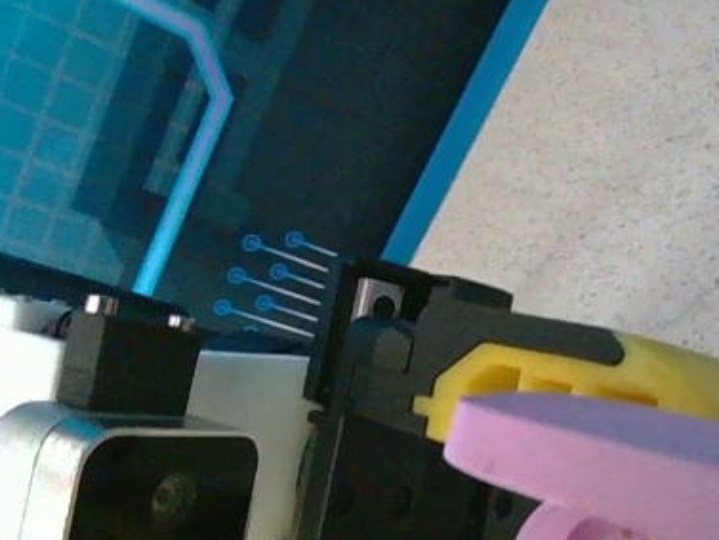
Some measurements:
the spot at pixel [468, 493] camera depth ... 166 mm
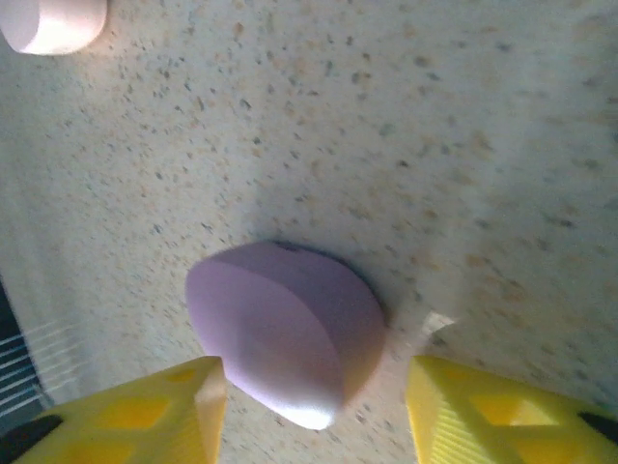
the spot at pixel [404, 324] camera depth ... 94 mm
